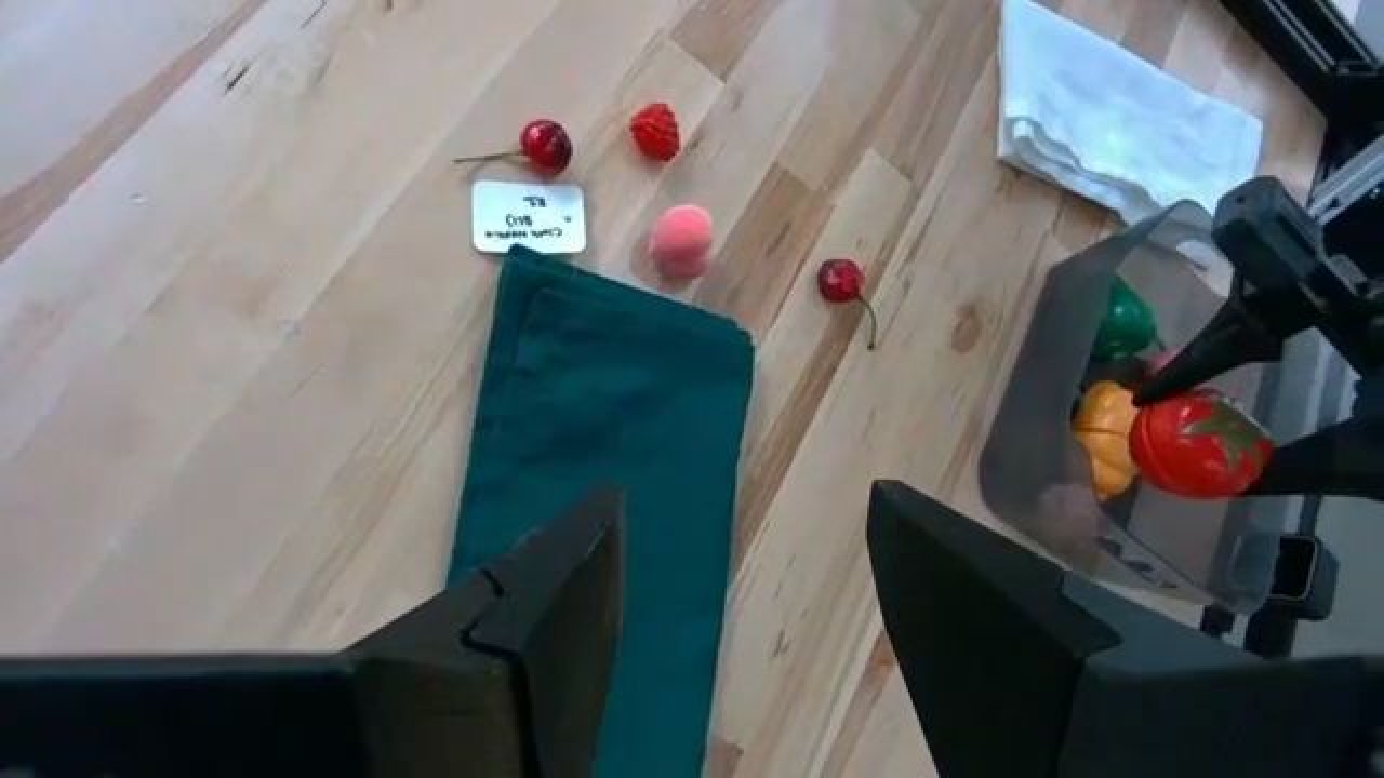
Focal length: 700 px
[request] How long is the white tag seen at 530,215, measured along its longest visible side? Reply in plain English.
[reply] The maximum extent of the white tag seen at 530,215 is roughly 5.0 centimeters.
